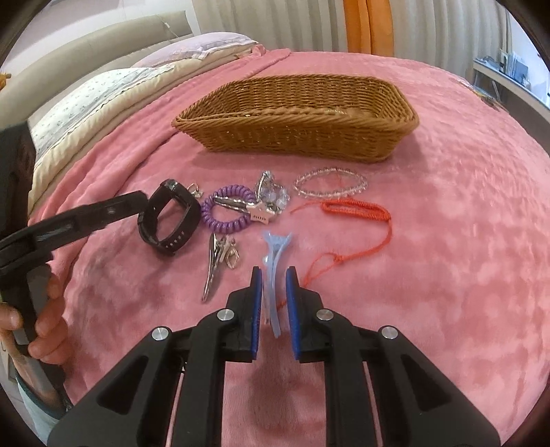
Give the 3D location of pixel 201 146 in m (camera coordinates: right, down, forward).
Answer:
(-0.106, -0.112, 0.284)

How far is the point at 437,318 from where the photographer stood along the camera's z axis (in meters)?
0.098

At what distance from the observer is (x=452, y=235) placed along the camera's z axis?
0.131 metres

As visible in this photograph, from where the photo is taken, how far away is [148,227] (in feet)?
0.587

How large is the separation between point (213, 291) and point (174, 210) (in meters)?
0.108

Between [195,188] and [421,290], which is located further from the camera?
[195,188]

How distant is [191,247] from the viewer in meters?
0.170

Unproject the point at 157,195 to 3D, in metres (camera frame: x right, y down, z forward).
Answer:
(-0.118, -0.028, 0.190)

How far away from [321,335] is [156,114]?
570 mm

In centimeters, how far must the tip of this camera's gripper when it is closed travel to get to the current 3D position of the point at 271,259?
2.2

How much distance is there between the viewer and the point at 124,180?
26.4cm

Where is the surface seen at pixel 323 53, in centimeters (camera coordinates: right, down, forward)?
(26.9, -93.7, 86.5)

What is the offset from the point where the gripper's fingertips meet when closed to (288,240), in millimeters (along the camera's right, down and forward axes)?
(10, -24, 29)

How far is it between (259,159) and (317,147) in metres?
0.068

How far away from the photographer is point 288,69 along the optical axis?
0.599 meters

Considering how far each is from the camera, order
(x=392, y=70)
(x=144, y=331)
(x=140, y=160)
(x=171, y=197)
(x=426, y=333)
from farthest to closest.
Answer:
(x=392, y=70)
(x=140, y=160)
(x=171, y=197)
(x=144, y=331)
(x=426, y=333)

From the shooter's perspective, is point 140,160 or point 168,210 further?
point 140,160

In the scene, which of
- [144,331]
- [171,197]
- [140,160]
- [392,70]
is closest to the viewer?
[144,331]

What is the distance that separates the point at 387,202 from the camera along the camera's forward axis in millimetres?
166

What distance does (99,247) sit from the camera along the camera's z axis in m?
0.188

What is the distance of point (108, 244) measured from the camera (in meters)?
0.189

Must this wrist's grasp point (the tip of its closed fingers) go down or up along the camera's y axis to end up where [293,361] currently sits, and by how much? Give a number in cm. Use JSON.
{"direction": "down", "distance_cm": 4.4}

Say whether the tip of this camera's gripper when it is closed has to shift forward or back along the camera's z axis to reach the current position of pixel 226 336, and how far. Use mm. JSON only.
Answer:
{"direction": "back", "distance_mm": 60}

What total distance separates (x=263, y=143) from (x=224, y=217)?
10.2 cm

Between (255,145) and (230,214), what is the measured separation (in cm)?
9.8

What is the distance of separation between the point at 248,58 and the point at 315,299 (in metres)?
1.176

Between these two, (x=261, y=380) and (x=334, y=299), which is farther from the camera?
(x=334, y=299)
